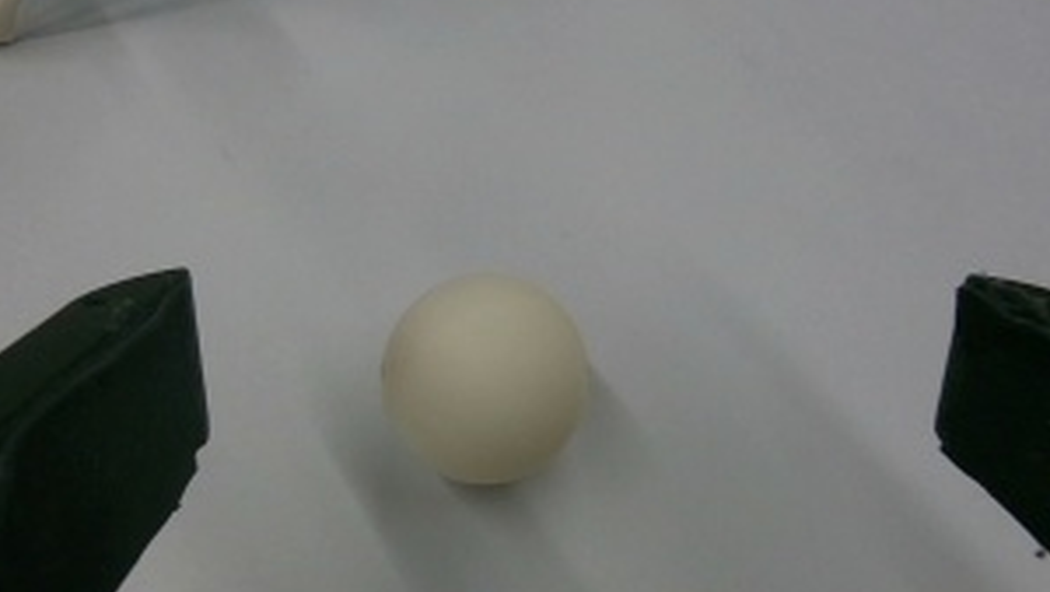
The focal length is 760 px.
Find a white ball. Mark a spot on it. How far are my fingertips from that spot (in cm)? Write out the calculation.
Where the fingertips would meet: at (566, 295), depth ≈ 11.2 cm
White ball: at (484, 355), depth ≈ 13.0 cm
Ahead = object depth - fingertip depth = 13.0 - 11.2 = 1.8 cm
Right of the fingertips ≈ -1.2 cm
Down from the fingertips ≈ 1.1 cm
Straight-line distance = sqrt(ahead^2 + right^2 + down^2) = sqrt(1.8^2 + (-1.2)^2 + 1.1^2) = 2.4 cm
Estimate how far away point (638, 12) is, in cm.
24.7
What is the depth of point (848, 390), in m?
0.175
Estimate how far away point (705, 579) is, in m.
0.148
